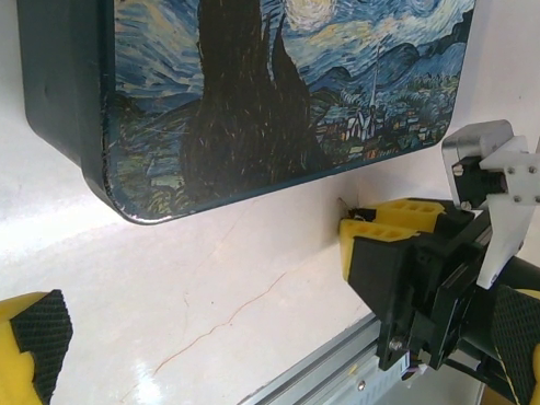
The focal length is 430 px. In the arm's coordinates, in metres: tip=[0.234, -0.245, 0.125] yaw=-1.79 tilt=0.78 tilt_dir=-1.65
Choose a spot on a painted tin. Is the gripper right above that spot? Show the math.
Painted tin: at (282, 33)
Where the gripper would land: (80, 177)
Gap right in the picture: about 0.034 m
Gap up in the picture: about 0.055 m
Picture right, in the arm's axes = (cos(yaw), sin(yaw)) = (cos(-1.79), sin(-1.79)) = (-0.217, -0.976)
Picture up, in the arm's axes = (-sin(yaw), cos(yaw)) = (0.976, -0.217)
Move = gap right * picture right + gap up * picture up = 0.034 * (-0.217, -0.976) + 0.055 * (0.976, -0.217) = (0.046, -0.045) m
New position = tip + move = (0.234, -0.245) + (0.046, -0.045) = (0.280, -0.290) m
Length of the move = sqrt(0.046^2 + (-0.045)^2) = 0.064 m
Lined up (within 0.02 m)? 0.064 >= 0.02, so no
